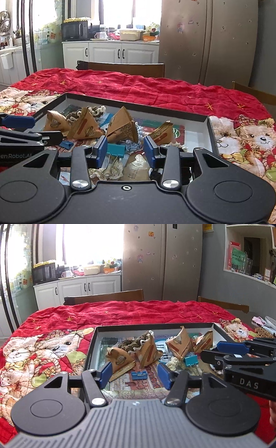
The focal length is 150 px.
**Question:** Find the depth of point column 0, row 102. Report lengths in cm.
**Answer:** ~34.6 cm

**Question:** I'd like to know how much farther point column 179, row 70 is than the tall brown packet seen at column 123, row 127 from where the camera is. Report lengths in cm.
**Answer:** ~108.5 cm

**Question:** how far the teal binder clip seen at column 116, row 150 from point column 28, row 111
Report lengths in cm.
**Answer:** ~28.1 cm

